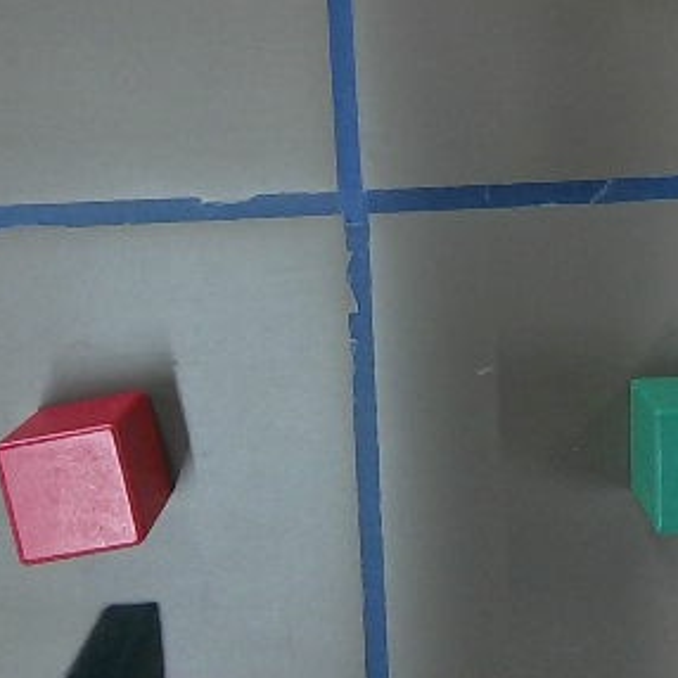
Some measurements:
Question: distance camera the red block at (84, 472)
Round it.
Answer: Maybe 42cm.

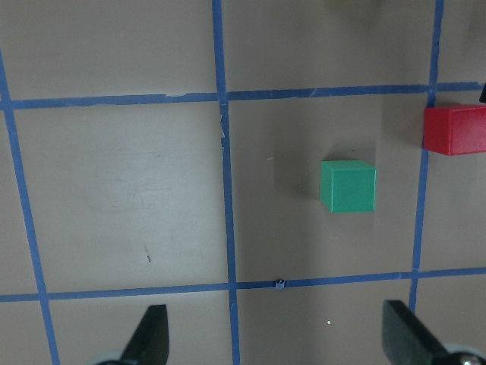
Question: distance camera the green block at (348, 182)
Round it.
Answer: Maybe 39cm.

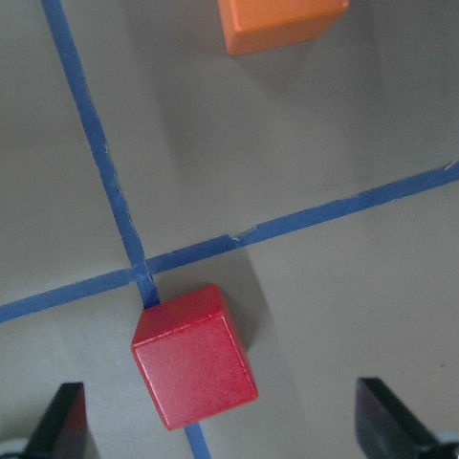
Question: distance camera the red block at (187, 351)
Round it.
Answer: Maybe 21cm.

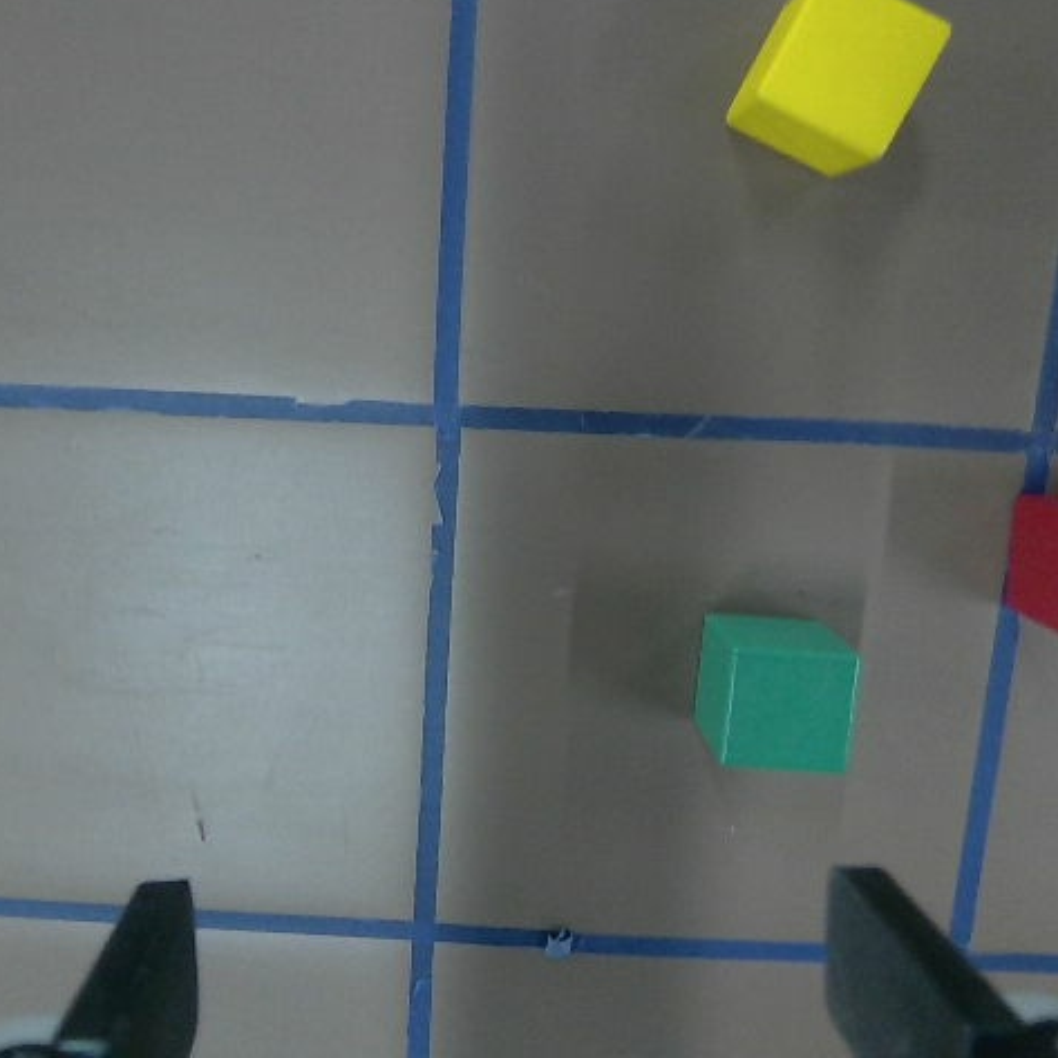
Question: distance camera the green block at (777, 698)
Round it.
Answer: Maybe 40cm.

